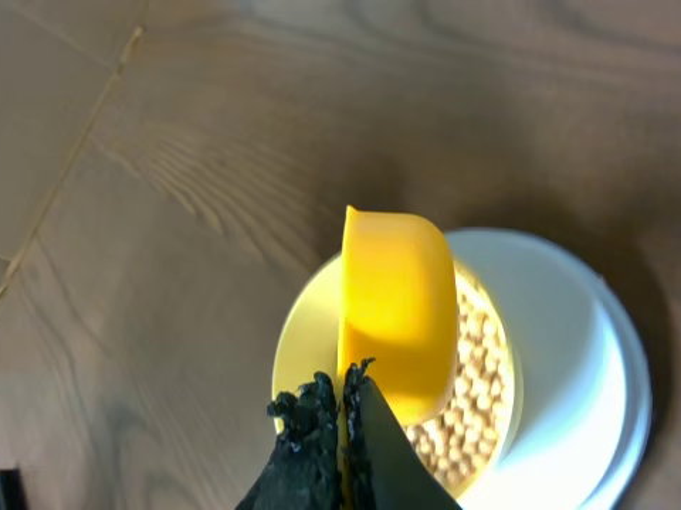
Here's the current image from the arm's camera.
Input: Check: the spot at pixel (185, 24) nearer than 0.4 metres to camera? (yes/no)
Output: No
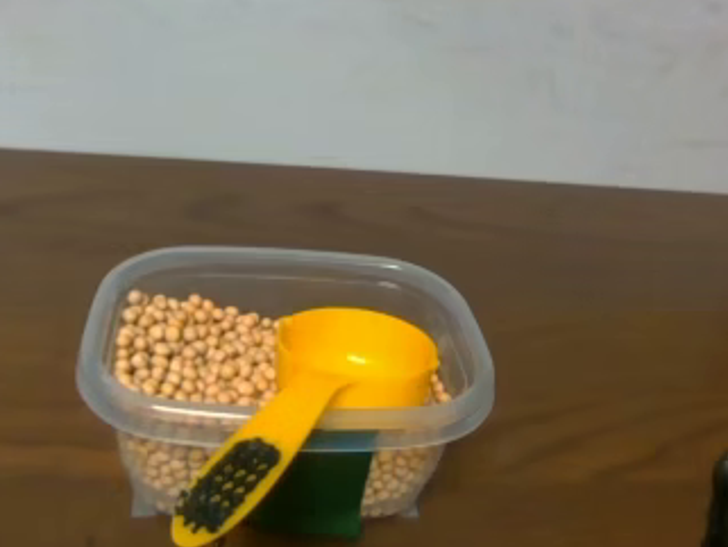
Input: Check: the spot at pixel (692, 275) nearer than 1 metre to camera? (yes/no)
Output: Yes
